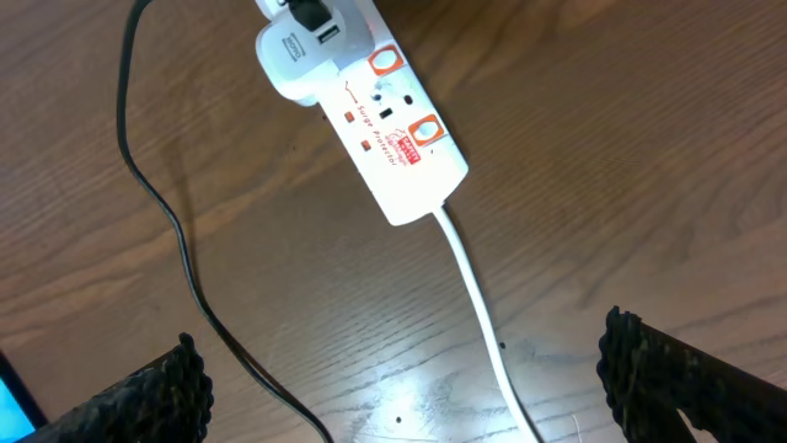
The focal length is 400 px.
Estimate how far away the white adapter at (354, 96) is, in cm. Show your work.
Physical size ≈ 13.4 cm
Edges: (312, 26), (424, 214)
Size in pixels = √((424 − 312)² + (214 − 26)²) = 219 px
Distance from the camera = focal length × physical size / size in pixels = 400 × 13.4 / 219 = 24.5 cm
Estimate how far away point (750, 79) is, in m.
0.263
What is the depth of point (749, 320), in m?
0.274
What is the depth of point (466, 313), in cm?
29.6
